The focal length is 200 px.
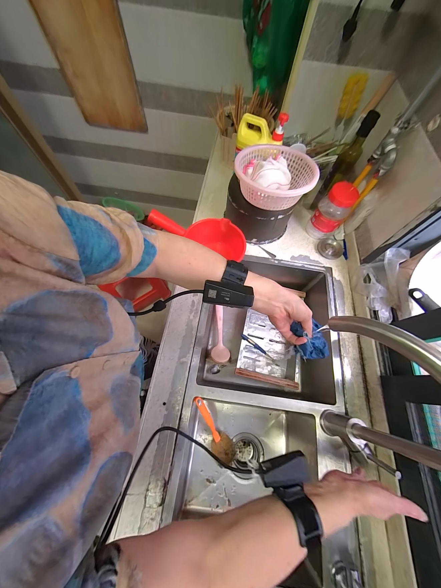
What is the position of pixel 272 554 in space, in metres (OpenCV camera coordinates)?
(0.058, 0.293, 0.224)

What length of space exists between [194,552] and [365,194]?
824 millimetres

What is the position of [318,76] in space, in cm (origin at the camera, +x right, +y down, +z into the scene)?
(29.3, -64.9, 59.3)

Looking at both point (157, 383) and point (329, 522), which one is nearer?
point (329, 522)

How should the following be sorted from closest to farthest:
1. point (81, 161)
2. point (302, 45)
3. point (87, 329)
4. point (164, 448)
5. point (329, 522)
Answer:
point (87, 329) → point (329, 522) → point (164, 448) → point (302, 45) → point (81, 161)

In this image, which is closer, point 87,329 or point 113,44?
point 87,329

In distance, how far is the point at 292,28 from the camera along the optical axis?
538 millimetres

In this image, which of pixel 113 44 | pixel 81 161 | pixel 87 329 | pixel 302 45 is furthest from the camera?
pixel 81 161

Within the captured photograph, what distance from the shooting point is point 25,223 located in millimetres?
164

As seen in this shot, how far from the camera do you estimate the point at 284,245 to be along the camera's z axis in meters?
0.685

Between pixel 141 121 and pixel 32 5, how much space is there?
1.481ft

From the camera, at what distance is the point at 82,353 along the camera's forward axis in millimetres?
241

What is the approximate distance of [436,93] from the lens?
1.407 feet

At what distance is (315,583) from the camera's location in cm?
38.2

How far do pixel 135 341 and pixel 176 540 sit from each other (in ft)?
0.820

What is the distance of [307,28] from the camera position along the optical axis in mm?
508

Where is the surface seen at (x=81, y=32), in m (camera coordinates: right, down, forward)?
(-0.554, -1.041, 0.792)

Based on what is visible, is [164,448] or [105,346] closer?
[105,346]

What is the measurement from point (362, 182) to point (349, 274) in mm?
286

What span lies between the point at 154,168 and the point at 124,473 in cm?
142.5

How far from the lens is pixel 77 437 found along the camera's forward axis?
0.209 m

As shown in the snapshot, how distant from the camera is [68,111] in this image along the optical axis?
3.303ft

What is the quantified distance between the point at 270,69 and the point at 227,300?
855 mm
